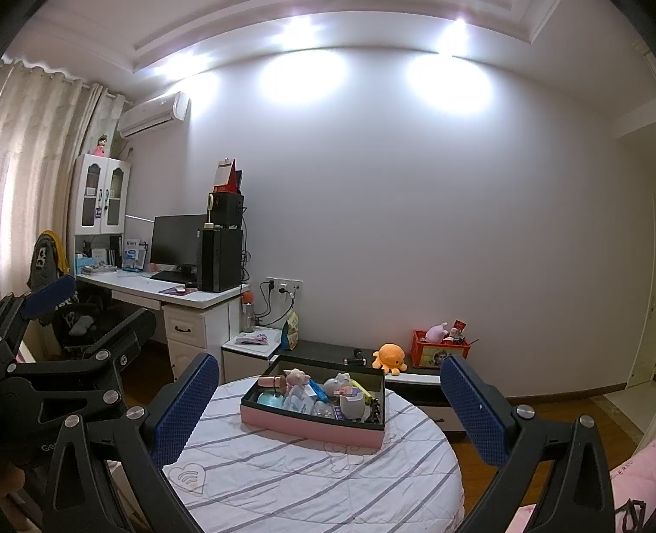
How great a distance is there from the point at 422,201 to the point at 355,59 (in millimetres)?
1184

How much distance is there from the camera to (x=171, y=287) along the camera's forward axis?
1.46 meters

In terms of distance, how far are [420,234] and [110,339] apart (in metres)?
1.60

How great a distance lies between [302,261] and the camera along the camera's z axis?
5.464ft

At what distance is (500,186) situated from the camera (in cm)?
141.0

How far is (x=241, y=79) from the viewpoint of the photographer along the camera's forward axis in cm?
165.9

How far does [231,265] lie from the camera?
1.55 m

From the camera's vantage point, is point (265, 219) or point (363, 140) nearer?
point (363, 140)

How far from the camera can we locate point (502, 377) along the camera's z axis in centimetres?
148.2

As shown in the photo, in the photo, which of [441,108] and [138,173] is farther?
[138,173]

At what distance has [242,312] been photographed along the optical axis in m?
1.61

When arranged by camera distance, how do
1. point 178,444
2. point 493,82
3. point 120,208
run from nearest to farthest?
point 178,444
point 493,82
point 120,208

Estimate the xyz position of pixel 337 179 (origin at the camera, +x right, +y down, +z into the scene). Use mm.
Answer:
(61, -543, 1589)

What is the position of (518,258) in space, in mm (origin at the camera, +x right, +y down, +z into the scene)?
(1251, -70, 1419)

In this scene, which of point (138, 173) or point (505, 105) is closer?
point (505, 105)

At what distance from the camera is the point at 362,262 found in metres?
1.60

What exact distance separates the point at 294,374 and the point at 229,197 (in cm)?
121.5

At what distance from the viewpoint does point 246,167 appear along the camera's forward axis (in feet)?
5.54

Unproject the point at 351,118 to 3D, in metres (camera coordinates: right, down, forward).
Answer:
(0.151, -0.972, 1.544)

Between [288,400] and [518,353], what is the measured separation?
1.76 metres

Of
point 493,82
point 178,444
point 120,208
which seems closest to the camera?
point 178,444

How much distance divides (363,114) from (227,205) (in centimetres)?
103.9

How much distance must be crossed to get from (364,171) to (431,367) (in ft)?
4.03
